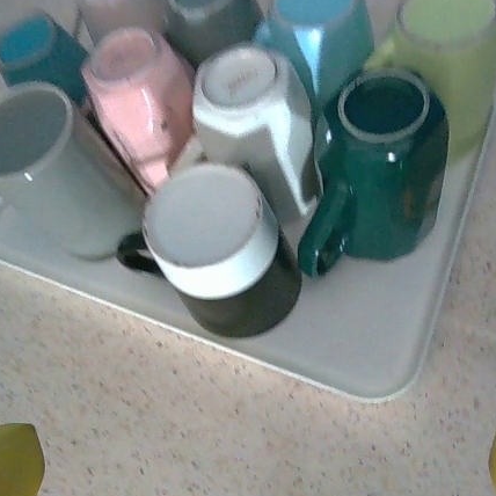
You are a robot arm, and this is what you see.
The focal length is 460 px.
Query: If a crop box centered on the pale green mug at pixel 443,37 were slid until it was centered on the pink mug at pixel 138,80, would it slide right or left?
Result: left
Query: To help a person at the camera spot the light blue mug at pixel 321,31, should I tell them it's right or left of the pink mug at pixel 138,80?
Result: right
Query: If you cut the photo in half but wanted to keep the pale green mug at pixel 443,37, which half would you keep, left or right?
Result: right
